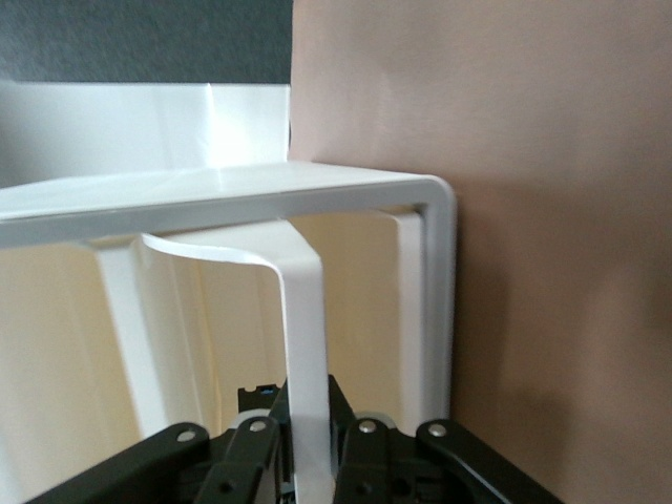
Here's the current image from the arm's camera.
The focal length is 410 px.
measured depth of the spot at pixel [372, 422] (metres) = 0.121
measured depth of the spot at pixel [65, 435] (metres) = 0.248
measured depth of the spot at pixel [548, 374] (metres) = 0.159
measured depth of the spot at pixel [527, 33] (metres) = 0.153
measured depth of the spot at pixel [253, 486] (metres) = 0.086
measured depth of the spot at pixel [481, 24] (metres) = 0.178
the spot at pixel [132, 467] depth (from camera) (metres) = 0.098
